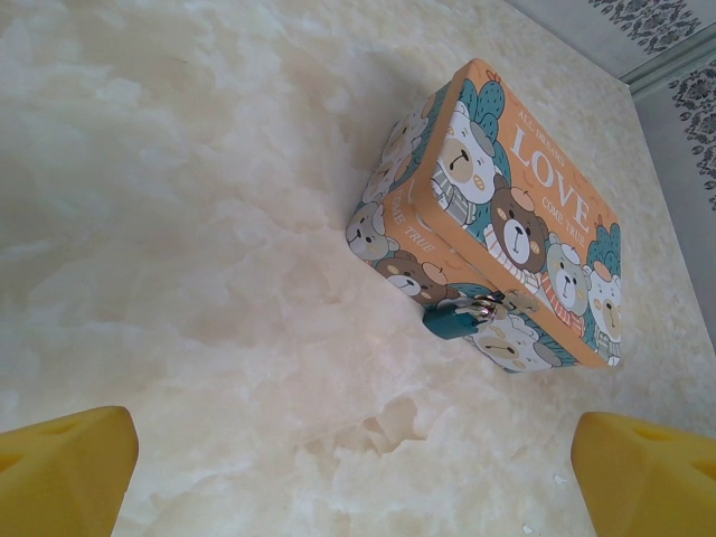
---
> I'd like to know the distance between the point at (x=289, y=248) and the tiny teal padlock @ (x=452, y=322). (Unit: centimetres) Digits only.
10.8
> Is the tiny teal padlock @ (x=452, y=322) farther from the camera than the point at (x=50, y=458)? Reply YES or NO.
YES
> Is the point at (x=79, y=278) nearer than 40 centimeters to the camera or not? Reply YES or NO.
YES
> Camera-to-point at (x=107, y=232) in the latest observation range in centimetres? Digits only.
18.5
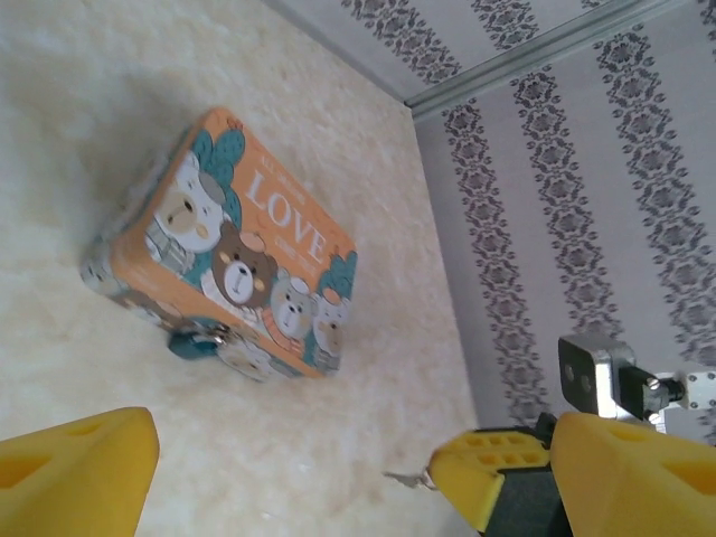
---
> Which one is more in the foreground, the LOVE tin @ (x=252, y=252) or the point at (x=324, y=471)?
LOVE tin @ (x=252, y=252)
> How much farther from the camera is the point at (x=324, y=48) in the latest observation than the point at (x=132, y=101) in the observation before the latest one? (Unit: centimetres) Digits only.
38.2
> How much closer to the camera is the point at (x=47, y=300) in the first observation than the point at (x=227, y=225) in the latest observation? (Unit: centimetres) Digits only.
10.7
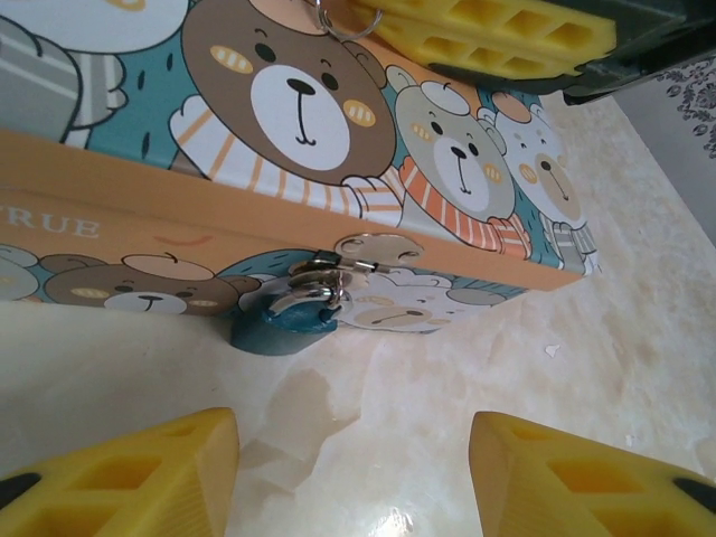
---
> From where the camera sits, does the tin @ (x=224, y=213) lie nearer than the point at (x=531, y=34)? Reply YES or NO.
YES
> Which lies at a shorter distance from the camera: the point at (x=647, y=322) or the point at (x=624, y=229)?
point at (x=647, y=322)
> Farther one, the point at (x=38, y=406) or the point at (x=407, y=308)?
point at (x=407, y=308)
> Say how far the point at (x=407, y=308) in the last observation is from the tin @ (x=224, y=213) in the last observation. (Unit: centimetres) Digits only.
8.4
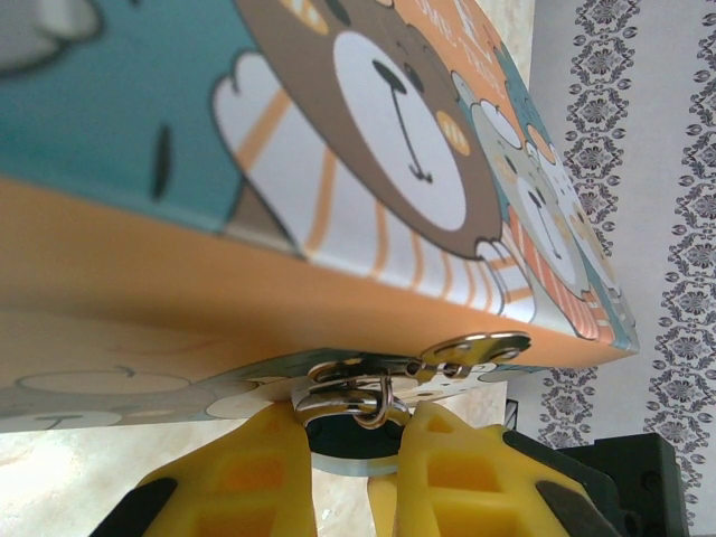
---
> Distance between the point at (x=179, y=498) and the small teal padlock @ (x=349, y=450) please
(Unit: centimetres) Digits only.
3.7
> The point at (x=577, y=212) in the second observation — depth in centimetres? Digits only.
72.2
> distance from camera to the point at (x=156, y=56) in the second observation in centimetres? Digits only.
34.7
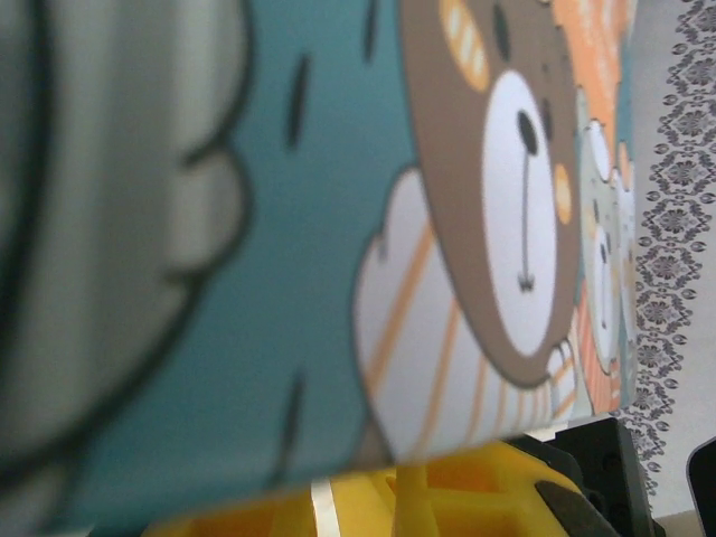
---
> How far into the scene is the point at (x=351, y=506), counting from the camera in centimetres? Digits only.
11.4
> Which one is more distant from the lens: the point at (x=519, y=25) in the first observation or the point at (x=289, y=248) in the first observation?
point at (x=519, y=25) in the first observation
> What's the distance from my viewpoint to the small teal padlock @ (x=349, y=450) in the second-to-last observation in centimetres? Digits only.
8.7
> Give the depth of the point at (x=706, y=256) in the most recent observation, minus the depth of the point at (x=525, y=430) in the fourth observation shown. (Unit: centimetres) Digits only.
-15.7
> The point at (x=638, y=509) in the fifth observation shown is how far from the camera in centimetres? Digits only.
13.3
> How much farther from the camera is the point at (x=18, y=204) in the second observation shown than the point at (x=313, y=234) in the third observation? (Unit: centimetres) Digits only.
15.4
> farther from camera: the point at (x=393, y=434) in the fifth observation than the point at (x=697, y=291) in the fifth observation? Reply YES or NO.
NO
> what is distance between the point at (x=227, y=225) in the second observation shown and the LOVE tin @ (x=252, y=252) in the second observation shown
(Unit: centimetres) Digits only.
2.4
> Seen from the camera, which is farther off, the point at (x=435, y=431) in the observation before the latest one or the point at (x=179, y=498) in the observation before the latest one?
point at (x=435, y=431) in the observation before the latest one
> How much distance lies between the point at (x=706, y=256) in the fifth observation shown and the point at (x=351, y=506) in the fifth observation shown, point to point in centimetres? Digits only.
61.3
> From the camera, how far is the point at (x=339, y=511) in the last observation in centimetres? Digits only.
11.7
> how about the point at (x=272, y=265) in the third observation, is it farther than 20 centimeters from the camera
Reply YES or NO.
NO
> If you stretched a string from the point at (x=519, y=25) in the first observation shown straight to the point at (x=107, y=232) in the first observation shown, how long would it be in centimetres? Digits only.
51.5
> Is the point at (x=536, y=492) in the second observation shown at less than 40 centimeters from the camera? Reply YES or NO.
YES
